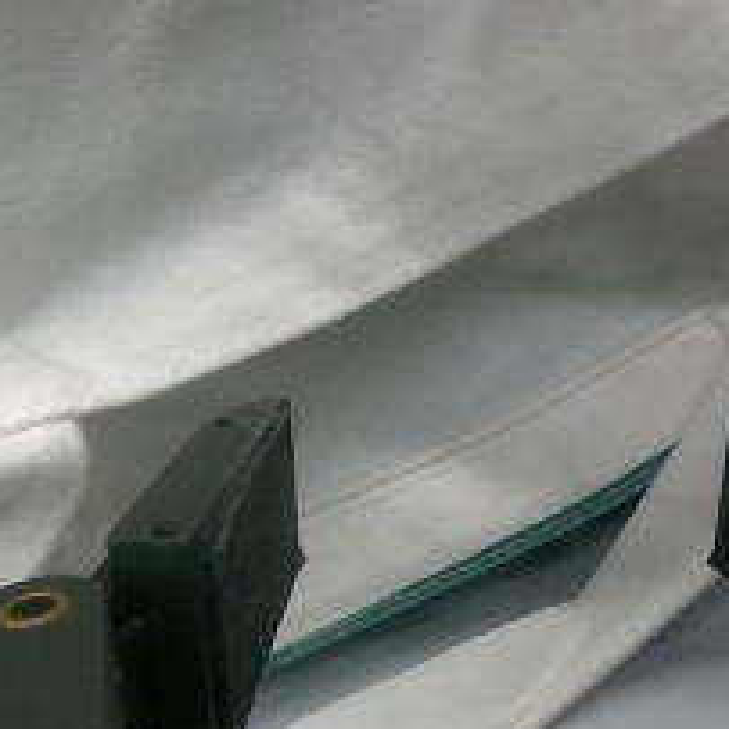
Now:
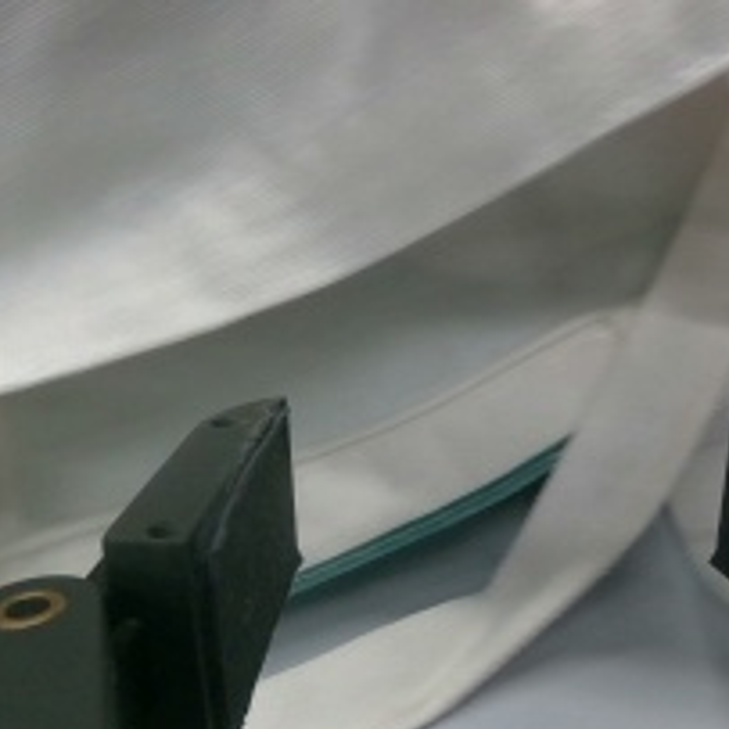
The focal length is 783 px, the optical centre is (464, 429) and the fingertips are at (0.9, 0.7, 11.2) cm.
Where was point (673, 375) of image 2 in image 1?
out of view
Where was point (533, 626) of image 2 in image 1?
[636, 636]
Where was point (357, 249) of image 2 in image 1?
[461, 234]
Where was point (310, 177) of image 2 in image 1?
[414, 162]
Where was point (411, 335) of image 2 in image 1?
[512, 333]
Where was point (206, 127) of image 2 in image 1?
[309, 113]
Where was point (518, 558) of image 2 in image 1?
[615, 566]
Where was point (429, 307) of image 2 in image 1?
[530, 302]
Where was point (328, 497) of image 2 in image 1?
[431, 508]
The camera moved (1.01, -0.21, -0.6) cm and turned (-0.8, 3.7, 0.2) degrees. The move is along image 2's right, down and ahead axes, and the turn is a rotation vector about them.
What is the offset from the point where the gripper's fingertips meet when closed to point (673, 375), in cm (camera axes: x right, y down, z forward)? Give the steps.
Same point in image 1: out of view, so can't triangulate
Depth by eye ~ 17.3 cm
Right of the camera = (x - centre x) * depth / focal length = (673 - 464) * 17.3 / 783 = 4.6 cm
Down from the camera = (y - centre y) * depth / focal length = (375 - 429) * 17.3 / 783 = -1.2 cm
From the fingertips = (right, down, depth) - fingertips = (4.6, -1.2, 17.3) - (0.9, 0.7, 11.2) = (3.7, -1.9, 6.1) cm
Is that point where the fingertips would close? no
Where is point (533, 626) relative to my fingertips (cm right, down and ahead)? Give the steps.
Same point in image 1: (636, 636)
Lens distortion: small
Without the rotation = (636, 636) rotated by (0.8, -3.7, -0.2) degrees = (584, 621)
Disparity in x = 584 - 533 = 51 px
Pixels from centre = 584 - 464 = 120 px
Depth = (focal length * move right - pixels from centre * move ahead) / disparity = (783 * 1.01 - 120 * (-0.6)) / 51 = (790.83 - (-72)) / 51 = 862.83 / 51 = 16.9 cm
Right of the camera = (x - centre x) * depth / focal length = (533 - 464) * 16.9 / 783 = 1.5 cm
Down from the camera = (y - centre y) * depth / focal length = (626 - 429) * 16.9 / 783 = 4.3 cm
From the fingertips = (right, down, depth) - fingertips = (1.5, 4.3, 16.9) - (0.9, 0.7, 11.2) = (0.6, 3.6, 5.7) cm
Is that point where the fingertips would close? no
